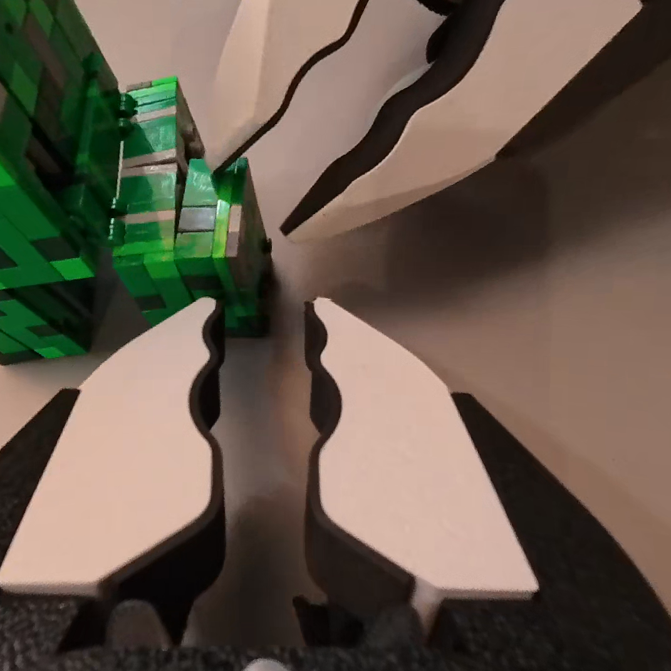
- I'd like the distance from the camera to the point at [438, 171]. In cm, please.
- That's 13.2 cm.
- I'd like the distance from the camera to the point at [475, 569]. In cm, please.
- That's 6.8 cm.
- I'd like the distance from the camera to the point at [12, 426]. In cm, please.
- That's 15.4 cm.
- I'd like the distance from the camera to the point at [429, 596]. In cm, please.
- That's 6.4 cm.
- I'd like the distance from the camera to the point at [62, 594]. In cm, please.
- That's 5.7 cm.
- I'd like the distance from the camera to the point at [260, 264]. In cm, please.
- That's 15.6 cm.
